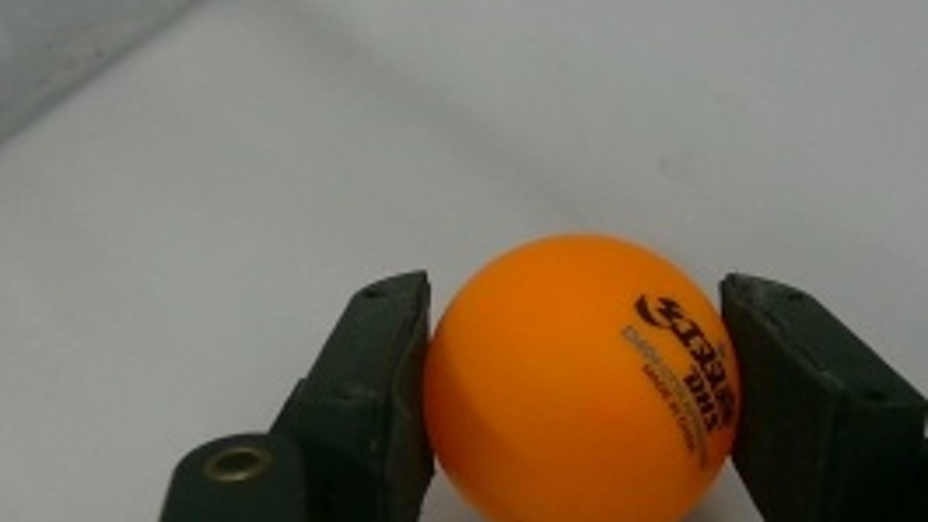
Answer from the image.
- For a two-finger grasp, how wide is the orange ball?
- 1.3 inches
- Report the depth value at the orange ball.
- 2.8 inches
